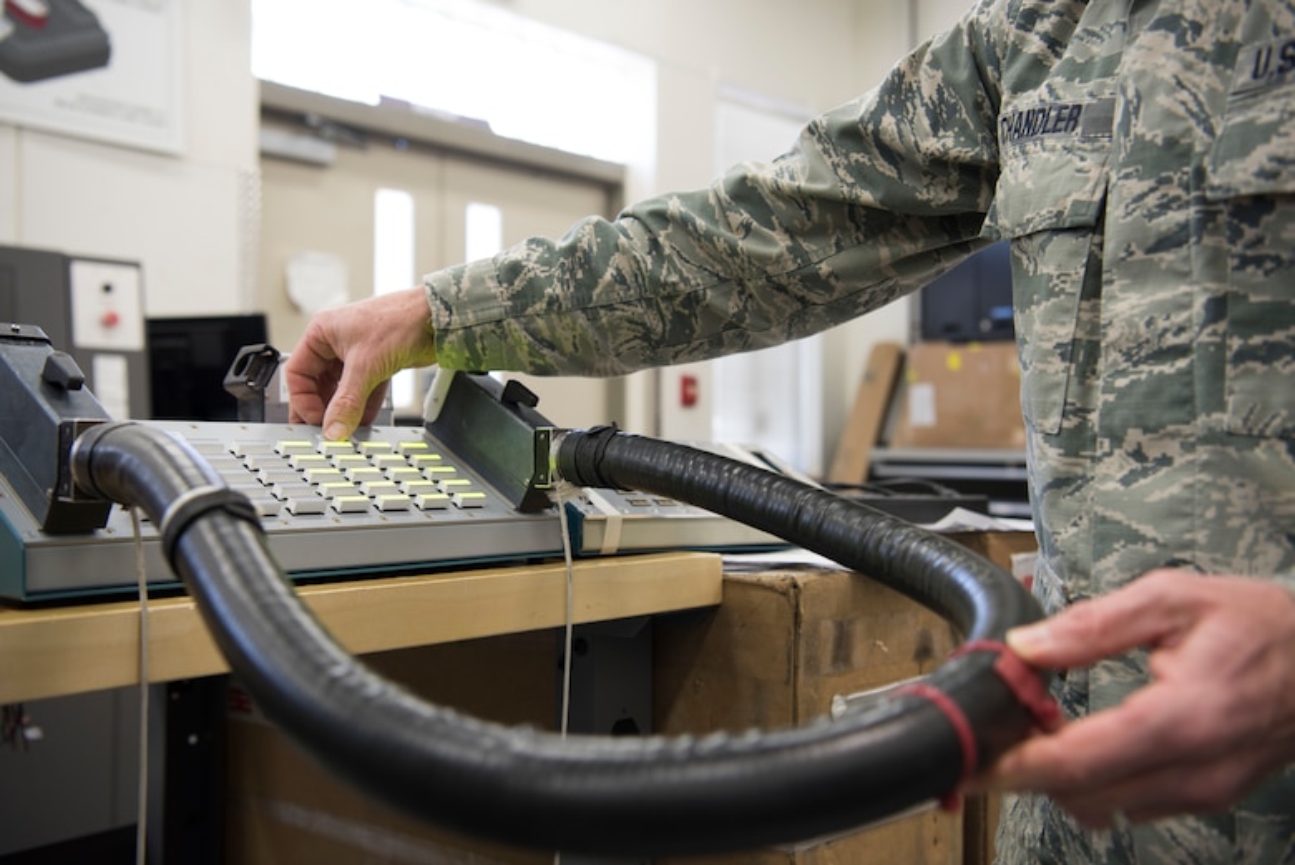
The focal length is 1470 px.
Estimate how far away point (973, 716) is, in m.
0.852
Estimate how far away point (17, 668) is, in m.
0.971
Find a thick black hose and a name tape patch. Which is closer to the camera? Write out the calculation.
Thick black hose: pixel (545, 762), depth ≈ 81.3 cm
Name tape patch: pixel (1058, 122), depth ≈ 123.5 cm
Comparison: 81.3 < 123.5
Closer: thick black hose
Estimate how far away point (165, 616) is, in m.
1.027
